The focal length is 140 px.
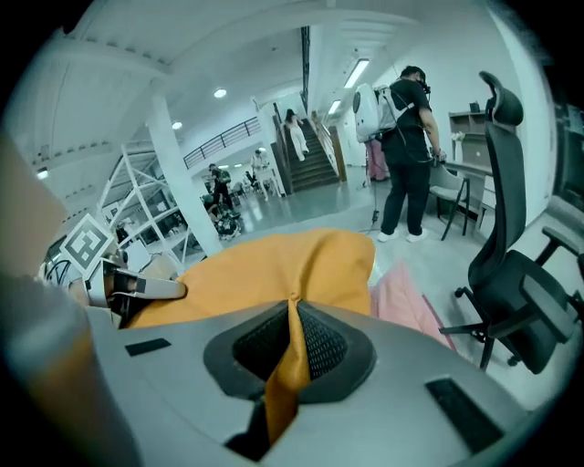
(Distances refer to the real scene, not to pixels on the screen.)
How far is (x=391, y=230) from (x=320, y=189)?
6.159 feet

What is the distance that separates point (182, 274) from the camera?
4.089 ft

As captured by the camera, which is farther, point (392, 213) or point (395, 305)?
point (392, 213)

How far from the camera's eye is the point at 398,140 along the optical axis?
0.780 m

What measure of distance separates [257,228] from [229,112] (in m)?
7.146

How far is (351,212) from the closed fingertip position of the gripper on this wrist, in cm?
165.6

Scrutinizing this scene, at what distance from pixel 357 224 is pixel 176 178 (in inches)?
94.05

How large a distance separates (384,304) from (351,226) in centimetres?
145.6

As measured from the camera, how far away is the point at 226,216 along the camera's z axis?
2783 millimetres

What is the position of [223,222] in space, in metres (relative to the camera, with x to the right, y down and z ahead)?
(-1.181, -0.197, 2.146)

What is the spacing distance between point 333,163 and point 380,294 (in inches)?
143.21

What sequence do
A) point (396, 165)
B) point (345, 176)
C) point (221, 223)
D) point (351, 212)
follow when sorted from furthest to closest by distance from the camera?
point (345, 176) > point (221, 223) > point (351, 212) > point (396, 165)

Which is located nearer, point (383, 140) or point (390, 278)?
point (390, 278)

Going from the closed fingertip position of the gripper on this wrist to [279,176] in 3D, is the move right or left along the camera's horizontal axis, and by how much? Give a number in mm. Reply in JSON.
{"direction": "left", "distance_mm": 331}

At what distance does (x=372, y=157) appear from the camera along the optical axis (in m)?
2.222

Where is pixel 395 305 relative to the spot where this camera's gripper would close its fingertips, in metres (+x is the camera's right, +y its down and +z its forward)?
(0.259, 0.124, 0.169)

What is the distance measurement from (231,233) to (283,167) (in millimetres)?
2041

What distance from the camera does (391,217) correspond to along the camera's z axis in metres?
1.186

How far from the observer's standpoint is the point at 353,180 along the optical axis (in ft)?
9.350

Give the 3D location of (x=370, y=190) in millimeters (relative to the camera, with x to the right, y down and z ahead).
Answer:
(1229, -710, 2020)

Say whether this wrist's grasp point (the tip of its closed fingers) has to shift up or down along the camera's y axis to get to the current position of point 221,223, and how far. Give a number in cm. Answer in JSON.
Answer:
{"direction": "up", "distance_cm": 23.4}

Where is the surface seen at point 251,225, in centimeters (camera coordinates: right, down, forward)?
(-66.3, -12.7, 208.9)

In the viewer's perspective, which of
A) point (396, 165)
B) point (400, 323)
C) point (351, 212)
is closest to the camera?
point (400, 323)

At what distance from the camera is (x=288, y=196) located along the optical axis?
3076 millimetres

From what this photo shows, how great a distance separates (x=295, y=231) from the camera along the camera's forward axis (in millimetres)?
1754

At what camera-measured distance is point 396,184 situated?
3.351ft
